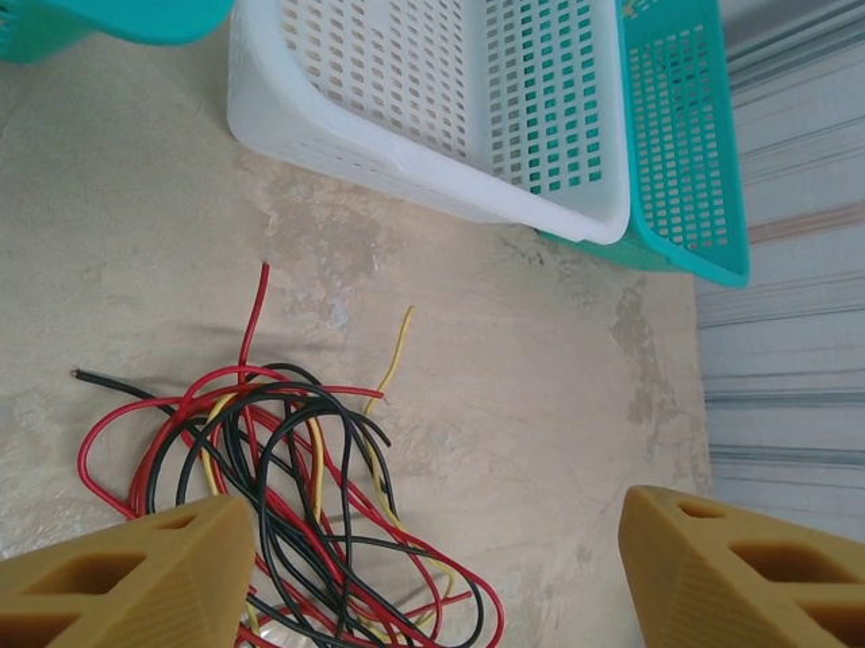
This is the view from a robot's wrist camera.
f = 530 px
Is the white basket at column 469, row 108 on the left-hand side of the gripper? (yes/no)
no

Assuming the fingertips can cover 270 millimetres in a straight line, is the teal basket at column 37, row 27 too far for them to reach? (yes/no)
no

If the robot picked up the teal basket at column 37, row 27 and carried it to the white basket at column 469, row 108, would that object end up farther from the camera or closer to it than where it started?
farther

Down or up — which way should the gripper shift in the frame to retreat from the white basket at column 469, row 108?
down

